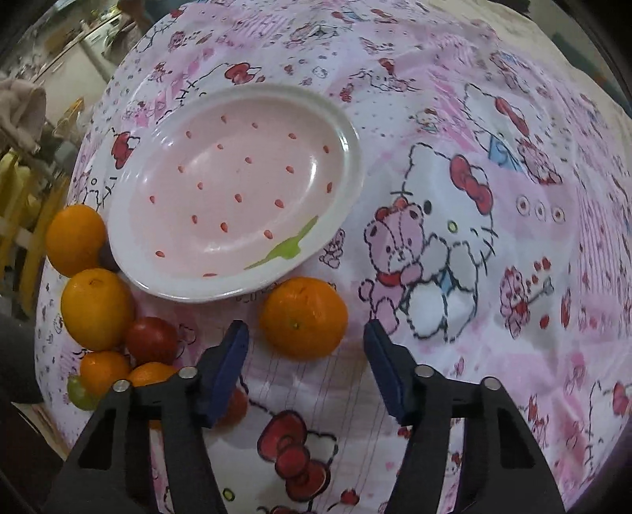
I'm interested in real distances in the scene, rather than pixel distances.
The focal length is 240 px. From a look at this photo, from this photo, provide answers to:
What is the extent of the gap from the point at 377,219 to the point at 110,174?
0.244 m

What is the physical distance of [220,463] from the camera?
0.100m

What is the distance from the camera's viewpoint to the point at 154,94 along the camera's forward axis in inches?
8.04

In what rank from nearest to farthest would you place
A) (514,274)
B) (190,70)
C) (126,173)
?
(514,274)
(126,173)
(190,70)

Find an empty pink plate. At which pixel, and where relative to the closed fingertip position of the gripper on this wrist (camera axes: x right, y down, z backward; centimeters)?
[348,158], offset (2.6, -10.5, -1.9)

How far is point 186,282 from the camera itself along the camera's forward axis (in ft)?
0.418

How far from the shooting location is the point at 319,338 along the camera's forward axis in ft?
0.350

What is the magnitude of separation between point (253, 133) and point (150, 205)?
0.350 ft

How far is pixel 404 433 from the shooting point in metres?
0.099

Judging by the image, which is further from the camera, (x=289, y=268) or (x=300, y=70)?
(x=300, y=70)

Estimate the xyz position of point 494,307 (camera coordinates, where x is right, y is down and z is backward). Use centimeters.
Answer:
(12.6, 2.9, -12.6)

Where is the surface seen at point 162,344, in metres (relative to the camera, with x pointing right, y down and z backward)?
(-0.087, 0.049, -0.123)

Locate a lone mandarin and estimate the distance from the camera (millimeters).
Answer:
(302, 316), 106 millimeters

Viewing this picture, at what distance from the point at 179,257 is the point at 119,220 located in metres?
0.064

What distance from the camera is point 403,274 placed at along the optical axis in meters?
0.129

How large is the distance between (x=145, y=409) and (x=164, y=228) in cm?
13.8

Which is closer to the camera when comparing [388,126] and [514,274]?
[514,274]

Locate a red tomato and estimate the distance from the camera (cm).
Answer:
[152, 340], 12.1 cm

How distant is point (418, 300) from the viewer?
125 millimetres

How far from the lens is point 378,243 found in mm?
136
